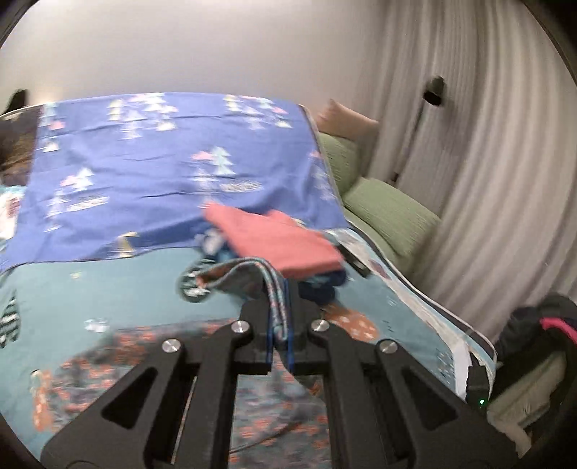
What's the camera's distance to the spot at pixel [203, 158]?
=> 825 mm
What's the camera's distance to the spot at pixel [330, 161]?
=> 1204 mm
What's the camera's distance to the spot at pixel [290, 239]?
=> 405 mm
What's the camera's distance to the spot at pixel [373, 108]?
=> 1303 mm
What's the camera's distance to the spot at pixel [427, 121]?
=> 959 mm
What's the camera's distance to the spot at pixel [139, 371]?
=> 47 mm
